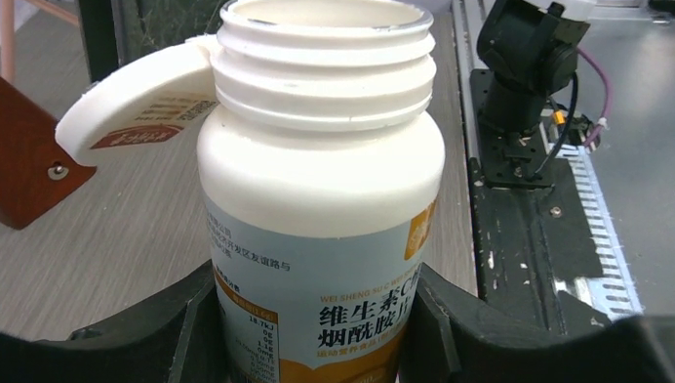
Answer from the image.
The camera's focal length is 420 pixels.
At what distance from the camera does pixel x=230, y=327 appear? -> The depth is 9.4 centimetres.
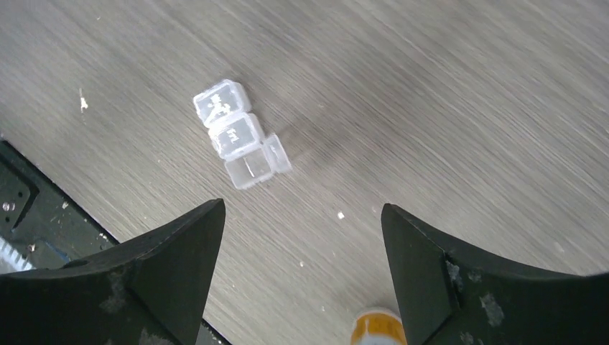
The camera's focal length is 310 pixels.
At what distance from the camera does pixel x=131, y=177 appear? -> The depth is 31.4 centimetres.
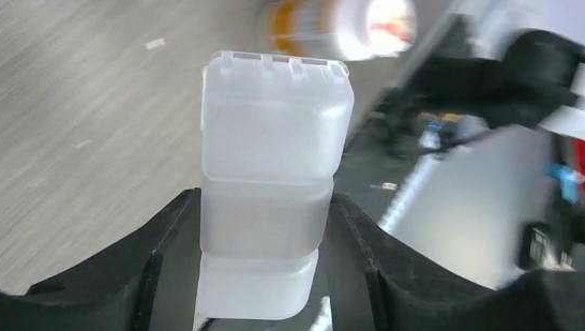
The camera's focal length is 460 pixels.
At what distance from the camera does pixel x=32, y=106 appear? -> The depth is 25.7 centimetres.
